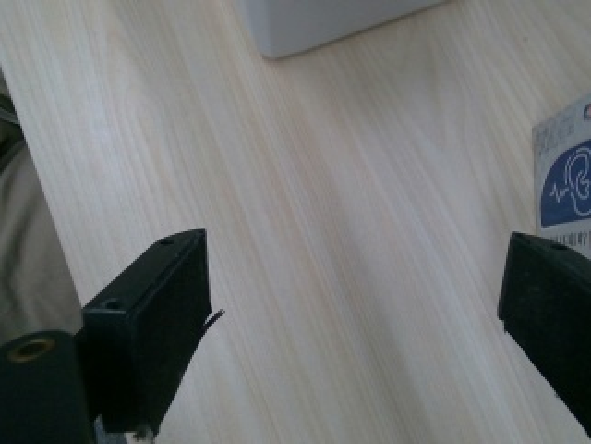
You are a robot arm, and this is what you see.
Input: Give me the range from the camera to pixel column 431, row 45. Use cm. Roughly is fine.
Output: approximately 26 centimeters
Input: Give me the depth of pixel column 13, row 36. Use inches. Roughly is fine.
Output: approximately 10 inches
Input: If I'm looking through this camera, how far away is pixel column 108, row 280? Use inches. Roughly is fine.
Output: approximately 9 inches
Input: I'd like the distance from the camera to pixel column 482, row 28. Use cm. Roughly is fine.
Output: approximately 26 centimeters
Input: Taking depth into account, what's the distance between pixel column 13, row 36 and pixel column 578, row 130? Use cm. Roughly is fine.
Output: approximately 33 centimeters
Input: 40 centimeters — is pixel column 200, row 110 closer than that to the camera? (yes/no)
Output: yes
